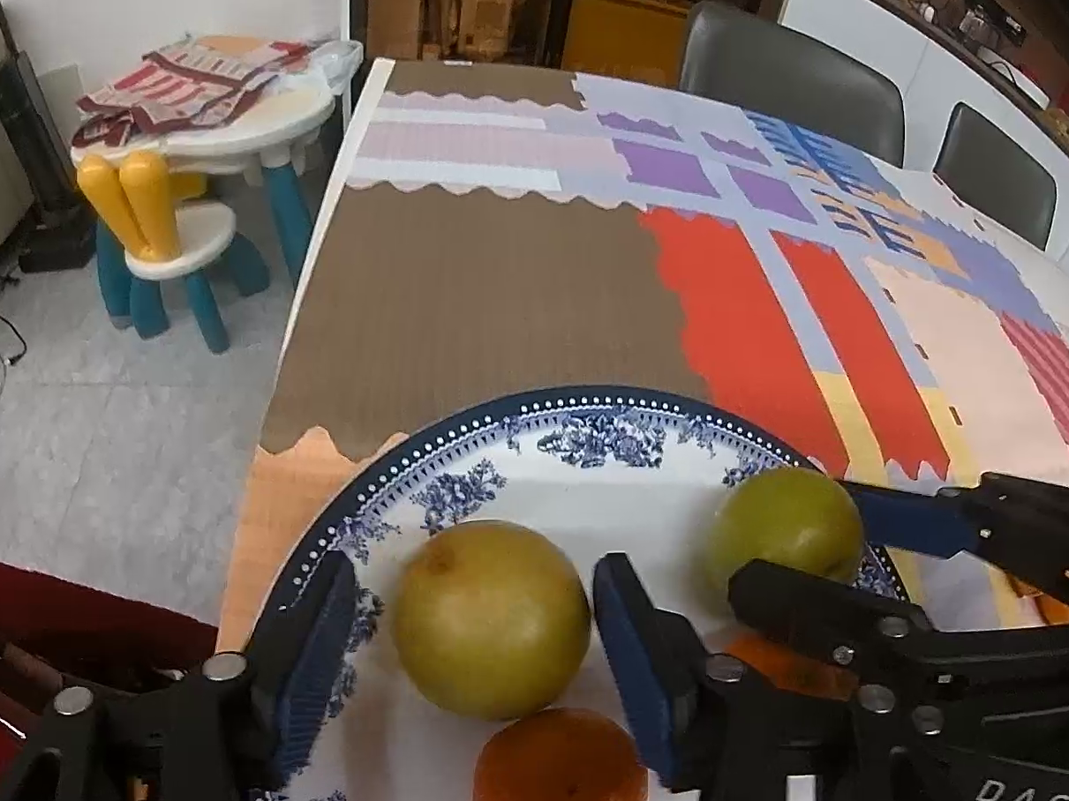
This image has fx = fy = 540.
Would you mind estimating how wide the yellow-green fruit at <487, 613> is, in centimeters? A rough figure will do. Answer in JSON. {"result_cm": 4}
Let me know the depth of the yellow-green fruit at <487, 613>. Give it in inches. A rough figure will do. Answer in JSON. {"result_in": 4}
